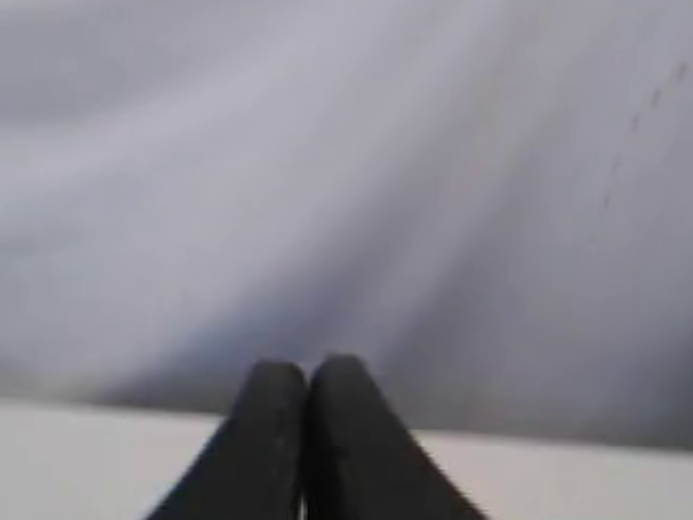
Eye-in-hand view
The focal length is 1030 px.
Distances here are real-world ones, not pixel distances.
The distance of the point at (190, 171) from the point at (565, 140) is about 12.1 inches.
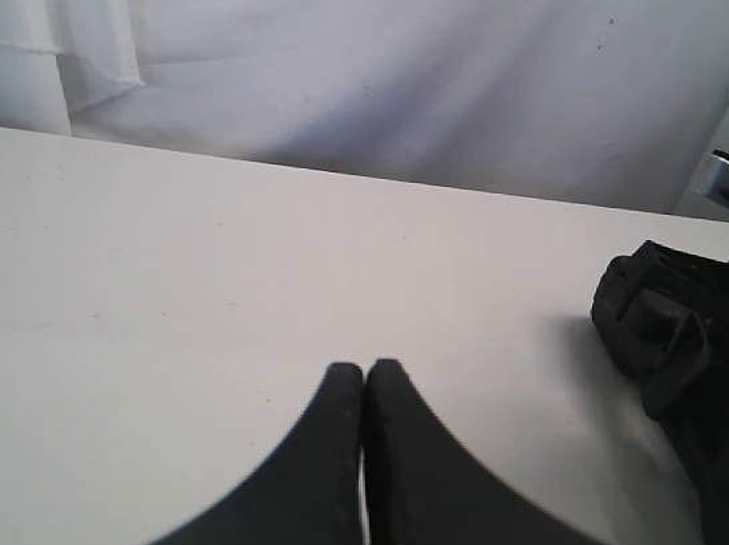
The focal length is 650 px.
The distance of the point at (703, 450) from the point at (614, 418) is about 2.7 inches.
